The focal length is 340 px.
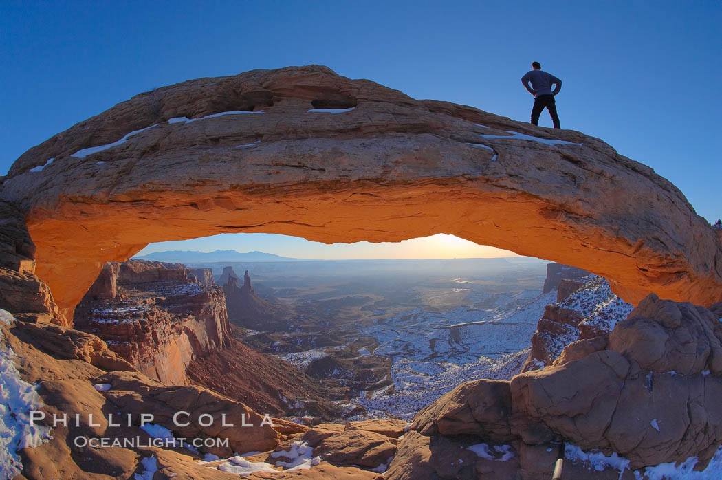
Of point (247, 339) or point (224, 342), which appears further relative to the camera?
point (247, 339)

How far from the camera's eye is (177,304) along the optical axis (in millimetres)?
34875

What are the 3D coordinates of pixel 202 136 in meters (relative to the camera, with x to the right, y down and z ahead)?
(-3.75, -2.45, 8.01)

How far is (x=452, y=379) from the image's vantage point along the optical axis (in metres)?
38.2

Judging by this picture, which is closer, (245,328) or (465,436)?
(465,436)

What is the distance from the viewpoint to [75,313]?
2147cm

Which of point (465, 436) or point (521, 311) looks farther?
point (521, 311)

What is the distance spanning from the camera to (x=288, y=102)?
335 inches

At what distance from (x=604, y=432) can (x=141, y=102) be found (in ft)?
41.2

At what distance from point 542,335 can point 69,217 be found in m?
33.8

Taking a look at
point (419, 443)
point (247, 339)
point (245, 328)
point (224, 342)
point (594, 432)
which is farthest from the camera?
point (245, 328)

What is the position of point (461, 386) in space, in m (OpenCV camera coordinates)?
(1.96, 2.85, 6.60)

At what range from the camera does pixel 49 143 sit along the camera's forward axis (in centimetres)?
988

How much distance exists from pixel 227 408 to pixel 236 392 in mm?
23272

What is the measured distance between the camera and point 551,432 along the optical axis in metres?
5.37

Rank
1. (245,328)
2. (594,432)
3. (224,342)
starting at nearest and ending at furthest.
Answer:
(594,432)
(224,342)
(245,328)

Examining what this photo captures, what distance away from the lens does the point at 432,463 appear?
5465 mm

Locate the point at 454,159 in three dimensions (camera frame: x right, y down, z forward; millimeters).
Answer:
(2086, -1796, 7527)

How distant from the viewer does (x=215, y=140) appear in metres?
8.01

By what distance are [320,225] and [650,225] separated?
27.8ft

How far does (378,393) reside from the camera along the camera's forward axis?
116 feet

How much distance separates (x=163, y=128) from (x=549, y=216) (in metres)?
9.85

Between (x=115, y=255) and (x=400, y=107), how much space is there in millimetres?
11521
